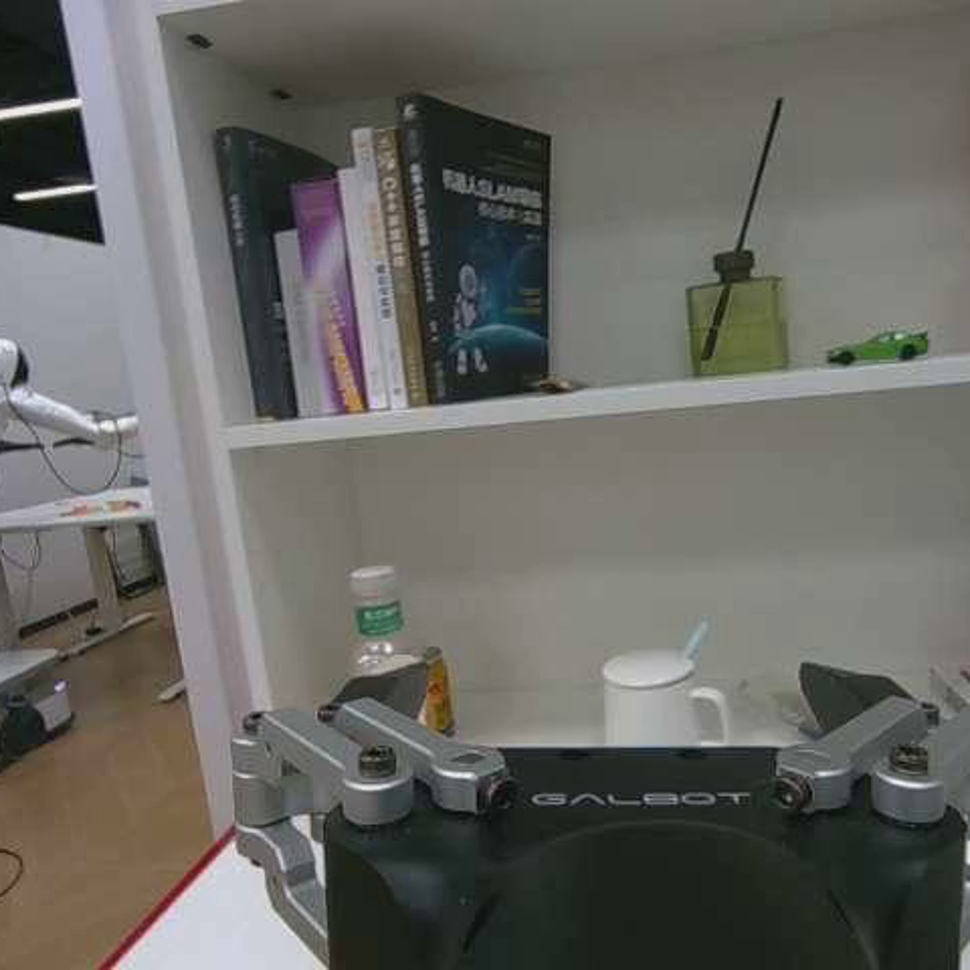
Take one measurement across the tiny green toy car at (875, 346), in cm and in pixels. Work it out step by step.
True size ~ 3.2 cm
Opposite edges: (828, 349), (927, 344)
Apparent size = sqrt((927 - 828)**2 + (349 - 344)**2) = 99 px
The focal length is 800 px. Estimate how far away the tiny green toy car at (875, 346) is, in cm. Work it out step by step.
Depth = focal length * true size / apparent size = 800 * 3.2 / 99 = 25.9 cm
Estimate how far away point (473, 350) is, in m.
0.286
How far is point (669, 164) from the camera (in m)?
0.318
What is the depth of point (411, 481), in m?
0.360
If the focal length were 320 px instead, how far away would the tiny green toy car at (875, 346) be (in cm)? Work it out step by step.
Depth = focal length * true size / apparent size = 320 * 3.2 / 99 = 10.3 cm
